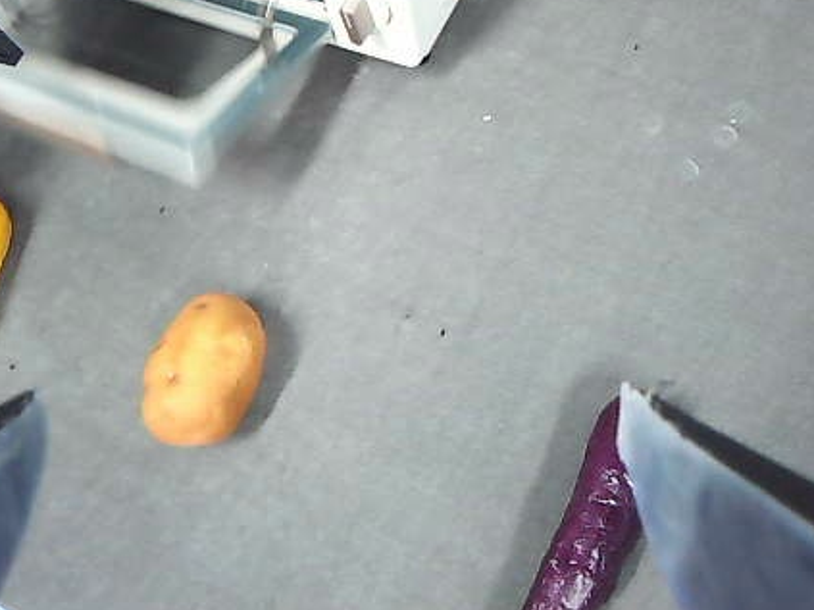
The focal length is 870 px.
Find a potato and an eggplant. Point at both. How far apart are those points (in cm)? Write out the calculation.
Potato: pixel (206, 362), depth: about 47.9 cm
Eggplant: pixel (601, 526), depth: about 42.3 cm
Difference across the image: about 21.3 cm
Depth difference = 47.9 - 42.3 = 5.6 cm
Distance = sqrt(difference across the image^2 + depth difference^2) = sqrt(21.3^2 + 5.6^2) = 22.0 cm
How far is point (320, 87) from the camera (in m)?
0.615
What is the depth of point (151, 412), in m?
0.480
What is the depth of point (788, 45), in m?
0.559
